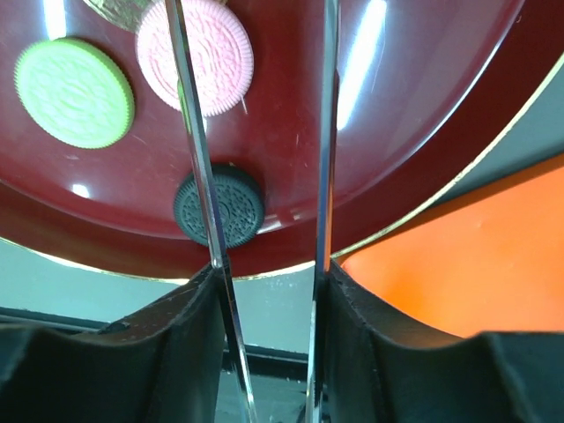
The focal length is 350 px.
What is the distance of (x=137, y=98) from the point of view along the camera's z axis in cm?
14.9

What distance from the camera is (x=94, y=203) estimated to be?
183mm

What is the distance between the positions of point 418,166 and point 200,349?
12.6 centimetres

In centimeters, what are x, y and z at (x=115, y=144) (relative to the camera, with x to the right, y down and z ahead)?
(-7.9, -3.3, 16.2)

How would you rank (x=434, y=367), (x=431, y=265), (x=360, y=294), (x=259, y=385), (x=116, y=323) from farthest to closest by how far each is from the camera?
(x=259, y=385)
(x=431, y=265)
(x=360, y=294)
(x=116, y=323)
(x=434, y=367)

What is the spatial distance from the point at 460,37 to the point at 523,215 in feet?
0.357

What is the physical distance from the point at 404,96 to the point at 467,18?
0.035 metres

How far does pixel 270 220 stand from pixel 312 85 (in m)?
0.074

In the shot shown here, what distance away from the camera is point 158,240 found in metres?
0.194

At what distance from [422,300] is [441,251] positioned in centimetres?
4.4

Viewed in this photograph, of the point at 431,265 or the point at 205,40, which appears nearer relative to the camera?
the point at 205,40

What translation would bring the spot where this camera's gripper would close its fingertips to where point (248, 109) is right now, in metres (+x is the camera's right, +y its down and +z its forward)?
(-0.011, -0.067, 0.004)

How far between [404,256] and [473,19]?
12.5 cm

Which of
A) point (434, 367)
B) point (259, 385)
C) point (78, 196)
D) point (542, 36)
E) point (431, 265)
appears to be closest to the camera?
point (434, 367)

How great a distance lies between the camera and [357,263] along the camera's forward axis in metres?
0.212

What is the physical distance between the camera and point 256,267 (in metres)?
0.183

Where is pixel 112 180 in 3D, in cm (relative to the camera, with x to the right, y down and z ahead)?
(-8.6, -1.7, 17.4)

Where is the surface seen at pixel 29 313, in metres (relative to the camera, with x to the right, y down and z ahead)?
(-0.182, 0.071, 0.246)

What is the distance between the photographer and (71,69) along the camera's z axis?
0.135 meters

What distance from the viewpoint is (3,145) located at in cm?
16.2

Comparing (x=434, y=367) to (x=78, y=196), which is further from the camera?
(x=78, y=196)

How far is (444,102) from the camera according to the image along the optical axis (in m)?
0.150

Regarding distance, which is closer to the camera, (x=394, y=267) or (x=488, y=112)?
(x=488, y=112)

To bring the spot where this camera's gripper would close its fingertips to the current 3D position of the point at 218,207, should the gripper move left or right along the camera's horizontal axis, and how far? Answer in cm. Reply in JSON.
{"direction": "left", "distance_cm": 2.7}

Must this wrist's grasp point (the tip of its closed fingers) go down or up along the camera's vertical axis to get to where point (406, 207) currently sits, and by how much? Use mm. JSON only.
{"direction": "up", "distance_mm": 23}

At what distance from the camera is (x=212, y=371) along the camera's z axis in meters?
0.098

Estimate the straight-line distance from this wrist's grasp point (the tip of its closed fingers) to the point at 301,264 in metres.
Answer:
0.032
